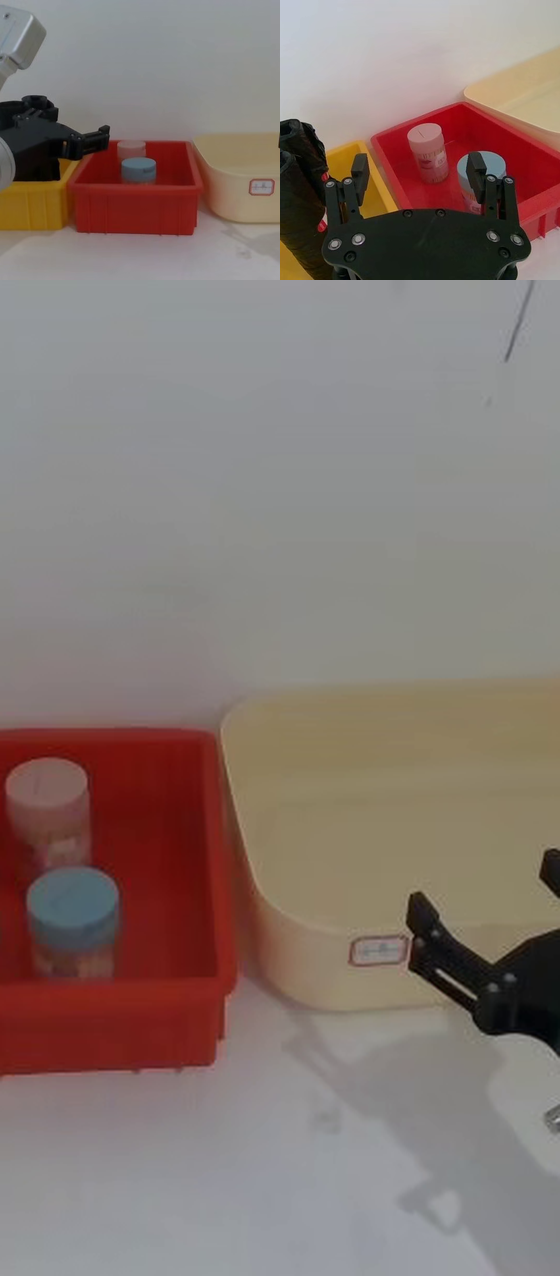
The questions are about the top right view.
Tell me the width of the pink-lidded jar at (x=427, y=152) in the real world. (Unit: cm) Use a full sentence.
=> The span of the pink-lidded jar at (x=427, y=152) from edge to edge is 4.5 centimeters.
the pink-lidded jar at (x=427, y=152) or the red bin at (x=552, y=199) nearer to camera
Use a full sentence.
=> Of the pink-lidded jar at (x=427, y=152) and the red bin at (x=552, y=199), the one in front from the camera's view is the red bin.
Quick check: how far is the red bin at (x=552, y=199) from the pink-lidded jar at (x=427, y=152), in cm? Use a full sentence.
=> From the red bin at (x=552, y=199) to the pink-lidded jar at (x=427, y=152) it is 15.9 centimeters.
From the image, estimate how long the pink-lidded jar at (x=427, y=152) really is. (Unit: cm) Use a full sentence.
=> Measured along its longest side, the pink-lidded jar at (x=427, y=152) is about 9.1 centimeters.
